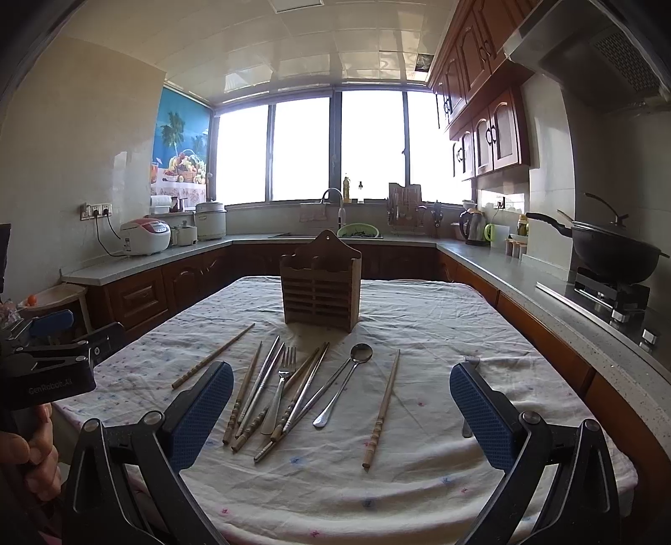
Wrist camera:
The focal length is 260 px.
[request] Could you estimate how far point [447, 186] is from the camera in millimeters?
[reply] 2108 mm
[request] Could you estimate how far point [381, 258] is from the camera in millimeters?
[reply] 1642 mm
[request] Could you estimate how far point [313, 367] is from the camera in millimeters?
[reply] 370 mm
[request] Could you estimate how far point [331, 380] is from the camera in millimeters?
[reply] 338 mm
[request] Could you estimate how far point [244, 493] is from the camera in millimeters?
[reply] 159 mm
